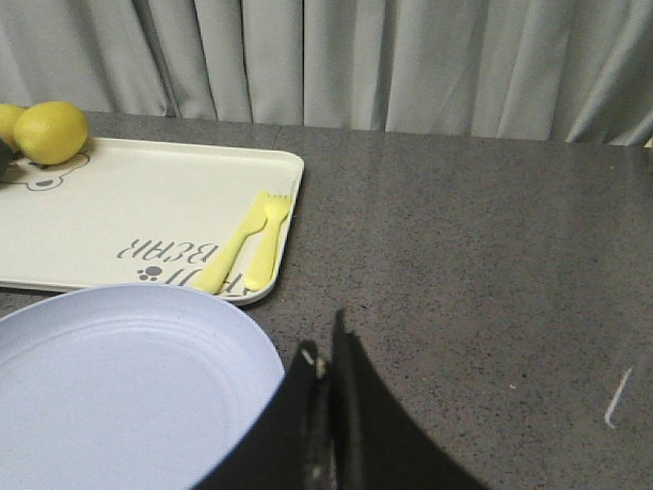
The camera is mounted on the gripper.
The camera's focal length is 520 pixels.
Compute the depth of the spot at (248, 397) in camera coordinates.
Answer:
13.2 inches.
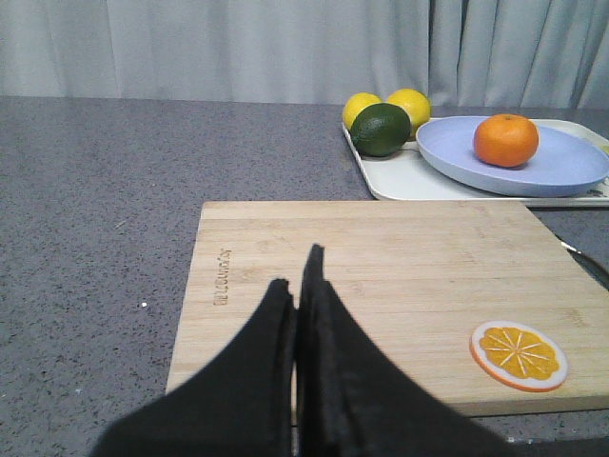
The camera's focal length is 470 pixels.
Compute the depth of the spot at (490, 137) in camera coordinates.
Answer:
22.2 inches.
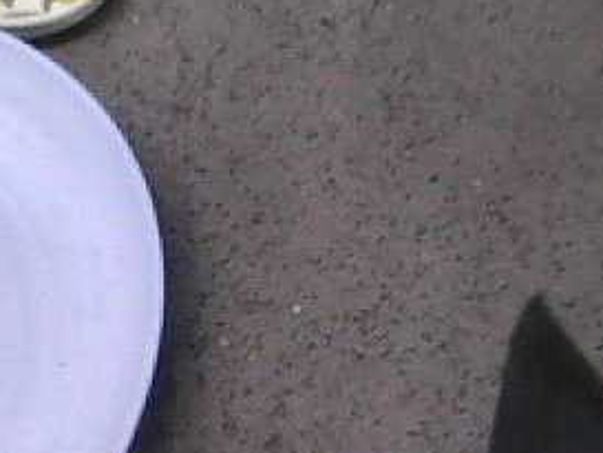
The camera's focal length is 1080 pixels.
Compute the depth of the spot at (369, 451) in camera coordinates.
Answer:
11.0 inches.
